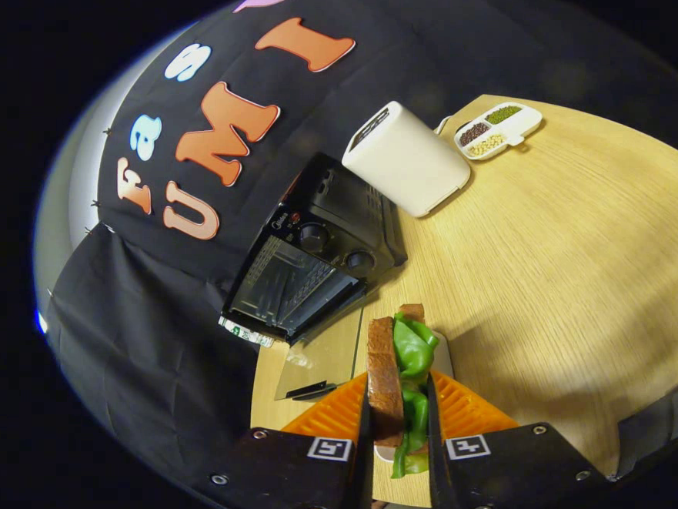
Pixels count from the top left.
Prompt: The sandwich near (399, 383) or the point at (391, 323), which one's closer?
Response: The sandwich near (399, 383)

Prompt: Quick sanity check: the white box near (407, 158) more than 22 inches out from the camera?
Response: No

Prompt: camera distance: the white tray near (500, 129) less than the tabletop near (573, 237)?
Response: No

